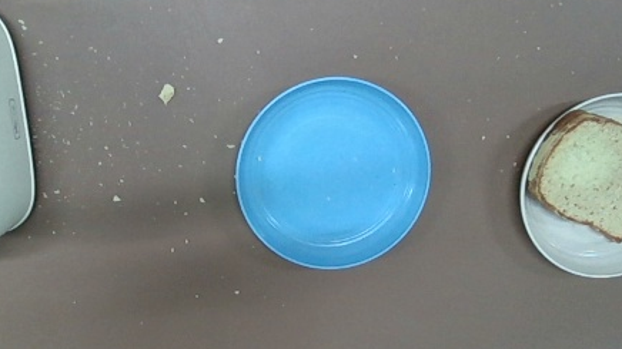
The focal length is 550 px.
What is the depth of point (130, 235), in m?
0.588
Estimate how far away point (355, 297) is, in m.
0.611
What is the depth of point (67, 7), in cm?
54.4
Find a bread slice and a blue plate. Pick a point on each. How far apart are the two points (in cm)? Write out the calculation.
Bread slice: at (598, 168), depth: about 56.3 cm
Blue plate: at (334, 160), depth: about 57.9 cm
Gap in the image plane: about 27.0 cm
Depth gap = 57.9 - 56.3 = 1.6 cm
Distance = sqrt(gap in the image plane^2 + depth gap^2) = sqrt(27.0^2 + 1.6^2) = 27.0 cm
